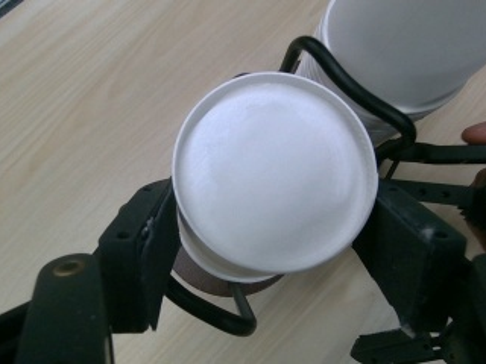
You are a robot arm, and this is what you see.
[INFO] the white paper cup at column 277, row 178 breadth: 2.0 inches.
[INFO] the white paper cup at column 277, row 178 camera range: 3.3 inches.
